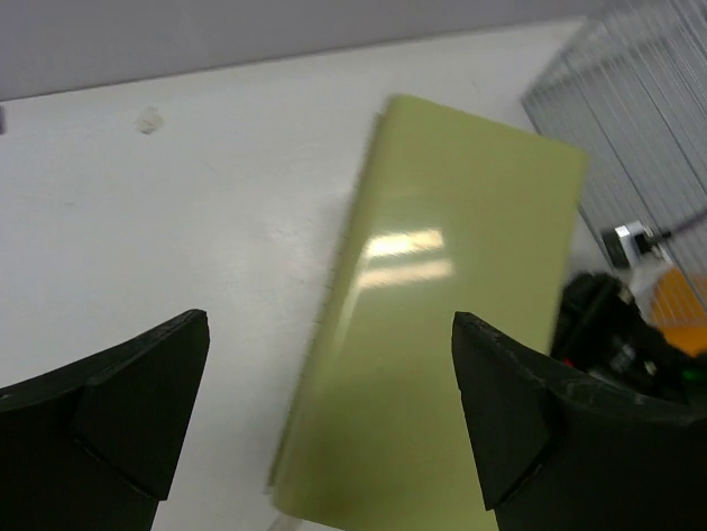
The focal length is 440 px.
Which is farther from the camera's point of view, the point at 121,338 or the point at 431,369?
the point at 121,338

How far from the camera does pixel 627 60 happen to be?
1.848 ft

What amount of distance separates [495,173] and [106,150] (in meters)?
0.418

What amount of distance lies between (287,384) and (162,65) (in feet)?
1.210

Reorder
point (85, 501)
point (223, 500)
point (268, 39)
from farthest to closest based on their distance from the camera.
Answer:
1. point (268, 39)
2. point (223, 500)
3. point (85, 501)

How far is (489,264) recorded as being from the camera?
28.5cm

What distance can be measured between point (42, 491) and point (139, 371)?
0.110 feet

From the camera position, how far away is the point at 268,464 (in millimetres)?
445

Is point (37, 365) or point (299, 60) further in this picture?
point (299, 60)

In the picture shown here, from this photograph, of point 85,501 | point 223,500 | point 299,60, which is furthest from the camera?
point 299,60

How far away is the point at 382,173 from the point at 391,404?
0.146 meters

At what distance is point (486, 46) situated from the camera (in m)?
0.552

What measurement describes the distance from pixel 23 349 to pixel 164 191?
217 mm

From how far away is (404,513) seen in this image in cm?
25.6

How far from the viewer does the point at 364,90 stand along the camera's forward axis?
1.719ft

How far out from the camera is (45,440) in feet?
0.224

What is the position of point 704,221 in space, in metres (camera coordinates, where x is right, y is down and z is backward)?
(0.424, -0.053, -0.536)

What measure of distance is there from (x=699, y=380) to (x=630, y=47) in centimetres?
43.8

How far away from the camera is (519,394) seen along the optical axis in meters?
0.092

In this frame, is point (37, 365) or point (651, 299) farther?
point (651, 299)

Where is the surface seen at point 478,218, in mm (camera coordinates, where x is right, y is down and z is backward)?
(82, -31, -289)

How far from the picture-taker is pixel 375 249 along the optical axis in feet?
0.914

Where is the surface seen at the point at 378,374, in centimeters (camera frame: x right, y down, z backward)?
(1.5, 6.7, -27.0)
